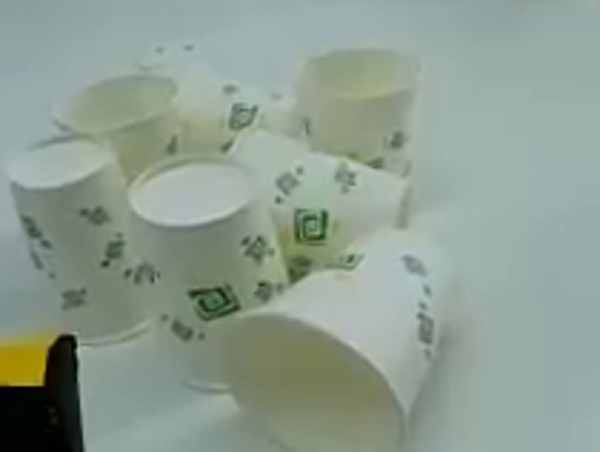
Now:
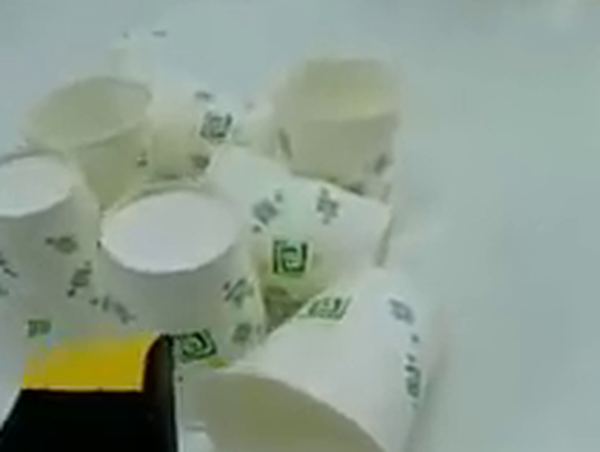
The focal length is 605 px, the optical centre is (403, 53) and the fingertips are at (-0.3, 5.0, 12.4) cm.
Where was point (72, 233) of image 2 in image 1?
[104, 205]
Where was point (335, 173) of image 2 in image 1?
[355, 150]
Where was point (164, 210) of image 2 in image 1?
[186, 176]
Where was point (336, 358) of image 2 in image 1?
[350, 305]
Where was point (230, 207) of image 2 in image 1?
[251, 175]
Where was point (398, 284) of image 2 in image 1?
[413, 243]
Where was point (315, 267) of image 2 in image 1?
[335, 233]
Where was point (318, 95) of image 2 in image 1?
[337, 80]
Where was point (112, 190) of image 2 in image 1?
[140, 163]
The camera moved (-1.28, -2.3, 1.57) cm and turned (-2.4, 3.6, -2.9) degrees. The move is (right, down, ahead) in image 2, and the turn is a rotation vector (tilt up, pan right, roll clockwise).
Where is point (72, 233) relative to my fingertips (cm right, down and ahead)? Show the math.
Same point in image 1: (104, 205)
Lens distortion: too large to triangulate
Estimated depth ≈ 20.3 cm
Right of the camera ≈ -12.9 cm
Down from the camera ≈ 7.0 cm
From the fingertips = (right, down, depth) - fingertips = (-12.9, 7.0, 20.3) - (-0.3, 5.0, 12.4) = (-12.6, 2.0, 7.9) cm
Is that point where the fingertips would close? no
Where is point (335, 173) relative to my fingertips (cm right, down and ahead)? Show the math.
Same point in image 1: (355, 150)
Lens distortion: small
With the camera's turn undone = (355, 150) rotated by (2.4, -3.6, 2.9) degrees = (313, 121)
Parallax in y = 121 - 173 = -52 px
Pixels from centre = 121 - 53 = 68 px
Depth = (focal length · move down - pixels from centre · move ahead) / parallax = (605 · (-2.3) - 68 · 1.57) / (-52) = (-1391.5 - 106.76) / (-52) = -1498.26 / (-52) = 28.8 cm
Right of the camera = (x - centre x) · depth / focal length = (335 - 403) · 28.8 / 605 = -3.2 cm
Down from the camera = (y - centre y) · depth / focal length = (173 - 53) · 28.8 / 605 = 5.7 cm
From the fingertips = (right, down, depth) - fingertips = (-3.2, 5.7, 28.8) - (-0.3, 5.0, 12.4) = (-2.9, 0.7, 16.4) cm
Is that point where the fingertips would close? no
